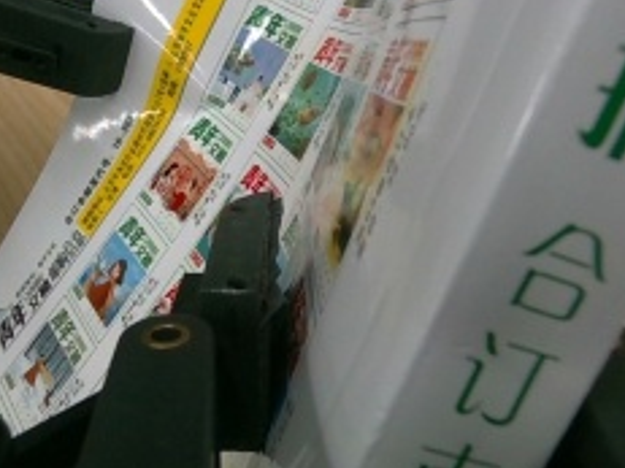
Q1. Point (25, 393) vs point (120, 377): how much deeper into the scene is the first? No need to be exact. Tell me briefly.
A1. That's about 13 cm.

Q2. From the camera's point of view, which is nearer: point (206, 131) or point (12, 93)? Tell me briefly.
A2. Point (206, 131) is the nearer one.

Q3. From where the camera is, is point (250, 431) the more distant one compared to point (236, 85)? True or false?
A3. false

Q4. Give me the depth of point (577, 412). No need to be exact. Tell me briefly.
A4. The camera is 6 cm from point (577, 412).

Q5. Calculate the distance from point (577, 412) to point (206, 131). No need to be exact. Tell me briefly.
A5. Approximately 13 cm.

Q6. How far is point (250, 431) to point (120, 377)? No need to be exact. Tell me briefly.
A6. About 3 cm, straight-line.

